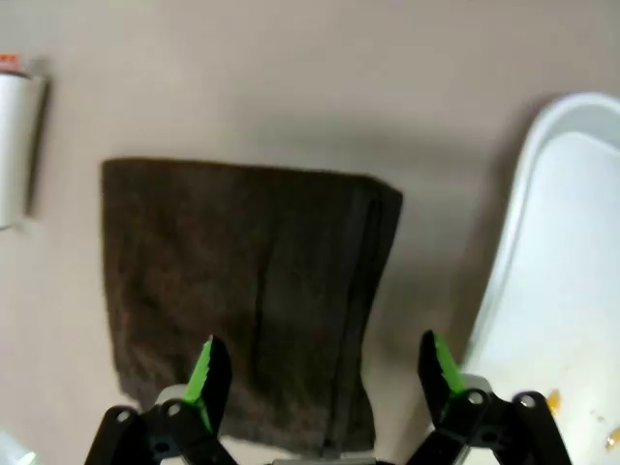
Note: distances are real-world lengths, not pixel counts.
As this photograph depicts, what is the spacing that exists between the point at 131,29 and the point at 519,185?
23.2cm

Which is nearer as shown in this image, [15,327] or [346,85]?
[346,85]

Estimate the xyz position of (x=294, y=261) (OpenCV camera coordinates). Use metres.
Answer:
(-0.009, 0.009, 0.161)

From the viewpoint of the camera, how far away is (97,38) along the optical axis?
0.587 ft

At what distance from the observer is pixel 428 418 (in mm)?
174

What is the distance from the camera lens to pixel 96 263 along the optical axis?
0.658ft

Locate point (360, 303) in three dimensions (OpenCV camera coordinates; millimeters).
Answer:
(22, 29, 159)

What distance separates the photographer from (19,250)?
21.9 centimetres

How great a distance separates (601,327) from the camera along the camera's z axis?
0.146 m

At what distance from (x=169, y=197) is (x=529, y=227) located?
181 millimetres

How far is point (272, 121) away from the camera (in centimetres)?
16.6

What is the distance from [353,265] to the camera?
0.154 metres

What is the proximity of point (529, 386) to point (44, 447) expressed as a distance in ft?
1.556

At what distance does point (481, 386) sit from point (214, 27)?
205 mm

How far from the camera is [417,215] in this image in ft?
0.522

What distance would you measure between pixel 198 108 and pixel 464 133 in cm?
13.5

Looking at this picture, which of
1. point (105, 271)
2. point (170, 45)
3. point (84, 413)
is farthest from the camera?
point (84, 413)

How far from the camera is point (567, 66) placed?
0.130 metres

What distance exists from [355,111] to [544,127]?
8.6 centimetres

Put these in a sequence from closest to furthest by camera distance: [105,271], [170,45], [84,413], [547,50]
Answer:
[547,50] < [170,45] < [105,271] < [84,413]

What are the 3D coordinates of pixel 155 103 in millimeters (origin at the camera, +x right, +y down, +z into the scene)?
(-90, -78, 177)

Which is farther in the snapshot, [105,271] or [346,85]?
[105,271]

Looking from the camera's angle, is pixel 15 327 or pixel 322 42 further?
pixel 15 327
